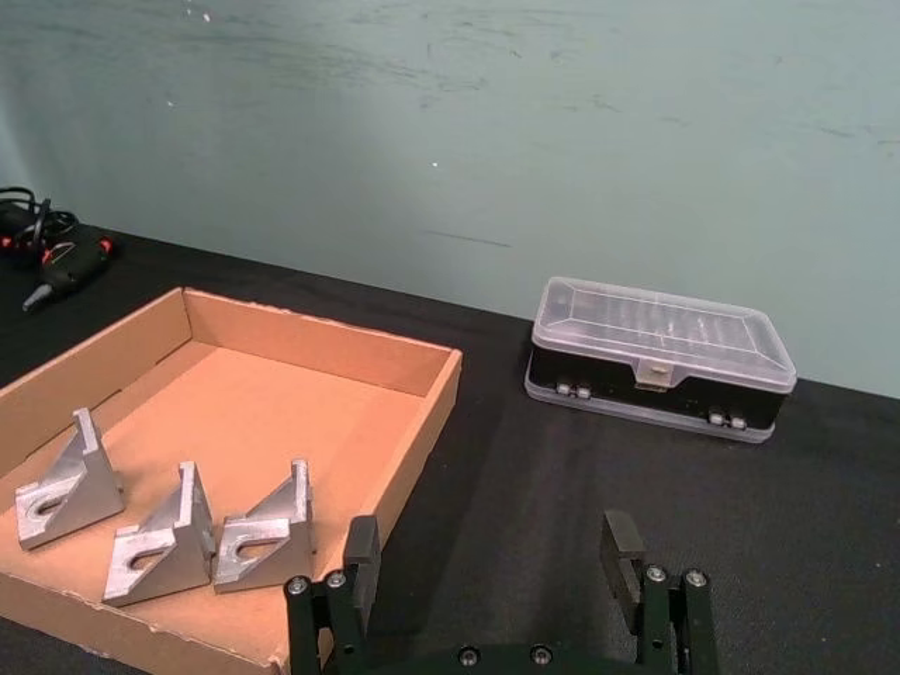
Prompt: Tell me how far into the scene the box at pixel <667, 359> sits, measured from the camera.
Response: About 12.8 in.

